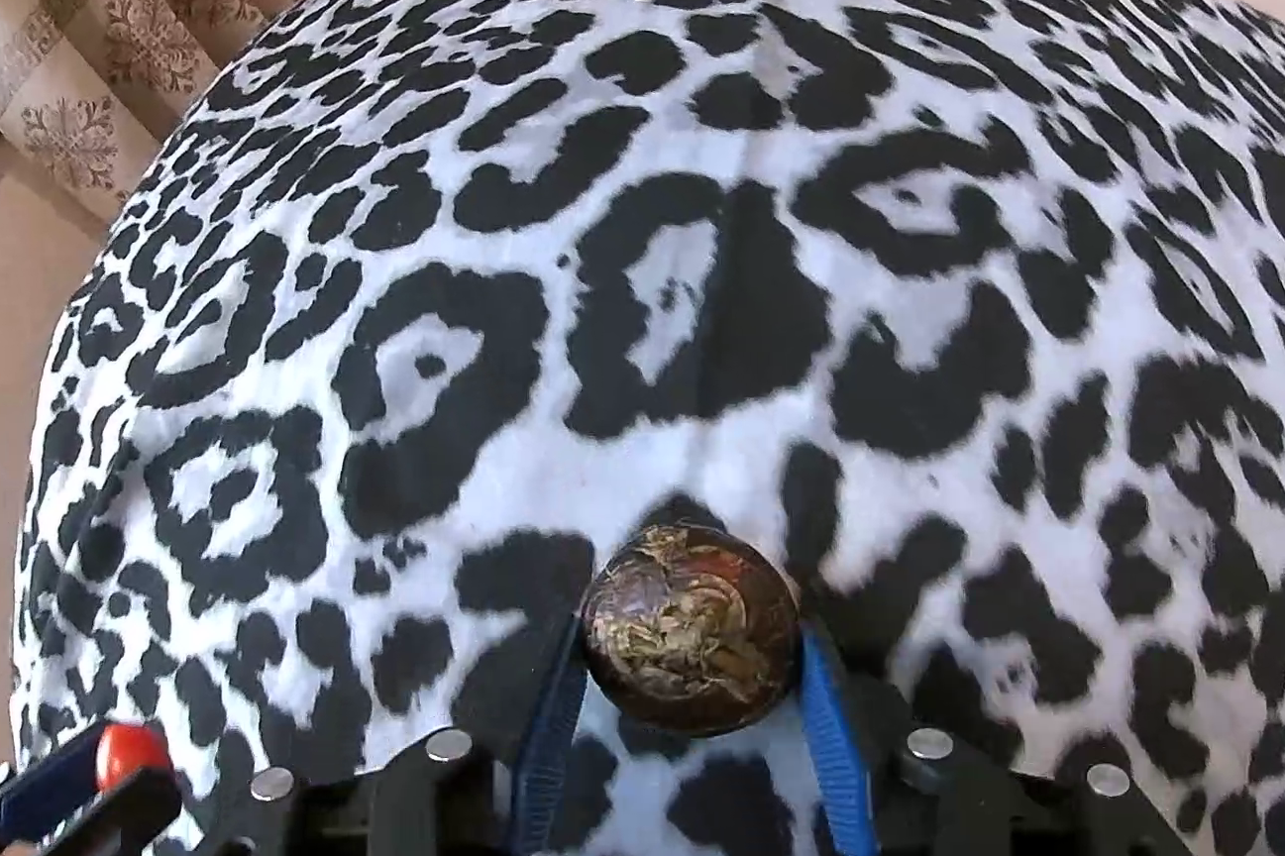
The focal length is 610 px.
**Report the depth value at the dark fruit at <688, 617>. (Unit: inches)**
4 in

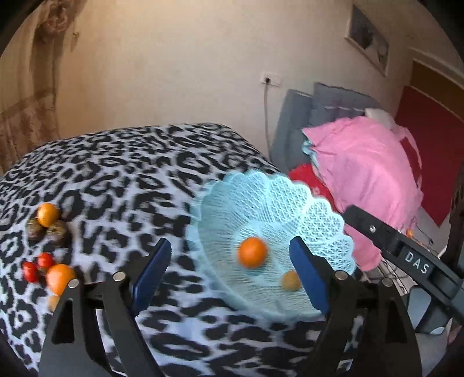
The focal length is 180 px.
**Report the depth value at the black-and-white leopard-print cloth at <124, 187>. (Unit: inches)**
10 in

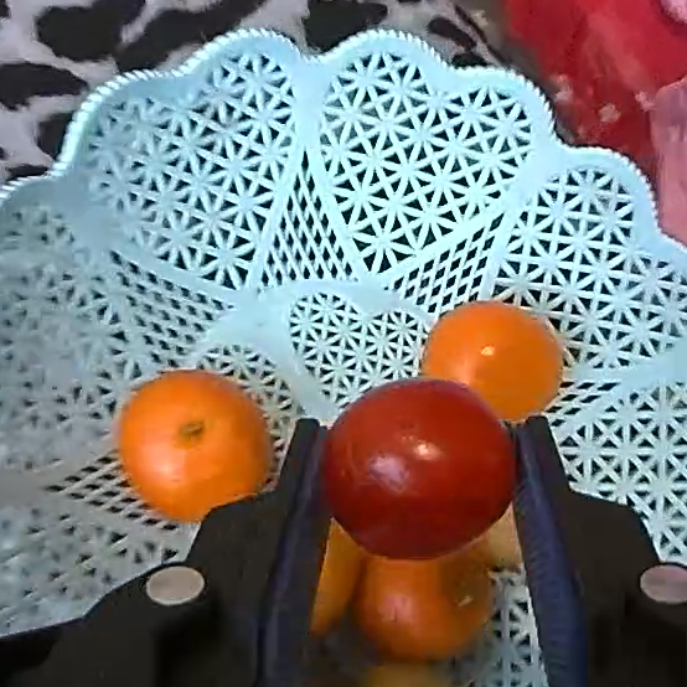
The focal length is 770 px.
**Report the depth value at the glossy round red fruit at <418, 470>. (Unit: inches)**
4 in

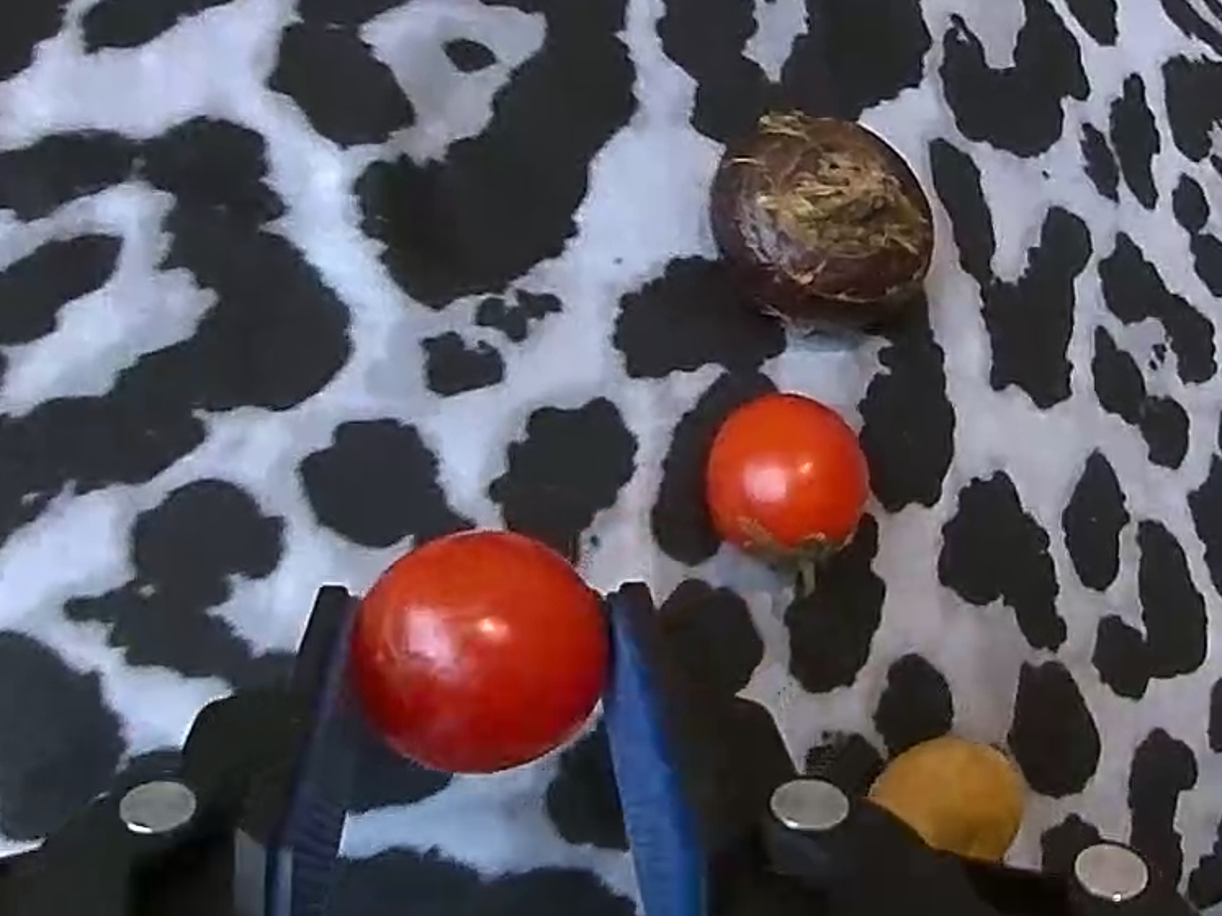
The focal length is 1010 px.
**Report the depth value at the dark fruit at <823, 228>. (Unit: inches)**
6 in

